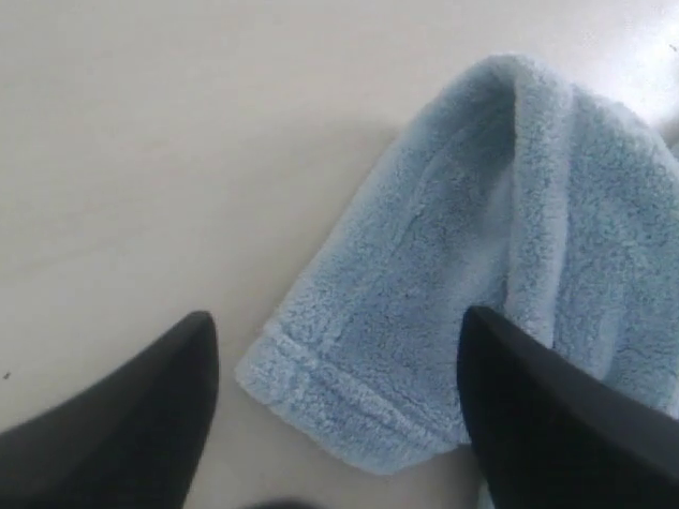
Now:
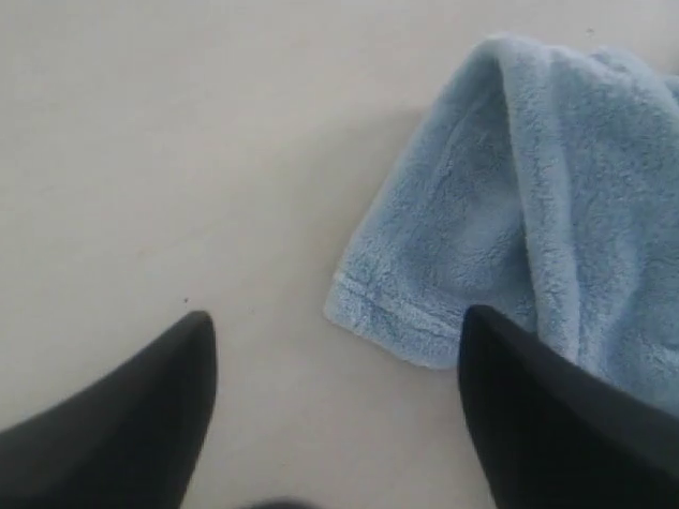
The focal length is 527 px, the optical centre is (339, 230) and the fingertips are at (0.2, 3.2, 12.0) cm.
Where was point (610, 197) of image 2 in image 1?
[607, 268]
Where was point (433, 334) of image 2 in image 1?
[382, 424]
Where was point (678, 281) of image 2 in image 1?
[651, 378]
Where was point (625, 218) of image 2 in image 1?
[617, 295]
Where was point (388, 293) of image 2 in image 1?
[335, 363]
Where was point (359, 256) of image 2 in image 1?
[308, 308]
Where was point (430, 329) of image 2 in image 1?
[380, 416]
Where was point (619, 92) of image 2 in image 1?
[640, 147]
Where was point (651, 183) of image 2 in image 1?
[651, 260]
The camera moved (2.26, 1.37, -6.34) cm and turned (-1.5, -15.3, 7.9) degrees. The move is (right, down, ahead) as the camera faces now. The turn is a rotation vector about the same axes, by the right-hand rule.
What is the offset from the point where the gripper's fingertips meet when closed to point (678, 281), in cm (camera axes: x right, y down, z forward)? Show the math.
Match in image 1: (651, 378)
Lens distortion: small
Corrected for the turn = (651, 378) rotated by (1.5, 15.3, -7.9) degrees = (903, 331)
Parallax in x = 903 - 678 = 225 px
Pixels from centre = 903 - 339 = 564 px
Depth = (focal length × move right - pixels from centre × move ahead) / parallax = (527 × 2.26 - 564 × (-6.34)) / 225 = (1191.02 - (-3575.76)) / 225 = 4766.78 / 225 = 21.2 cm
Right of the camera = (x - centre x) × depth / focal length = (678 - 339) × 21.2 / 527 = 13.6 cm
Down from the camera = (y - centre y) × depth / focal length = (281 - 230) × 21.2 / 527 = 2.1 cm
Offset = (right, down, depth) - fingertips = (13.6, 2.1, 21.2) - (0.2, 3.2, 12.0) = (13.4, -1.1, 9.2) cm
Between the fingers? no
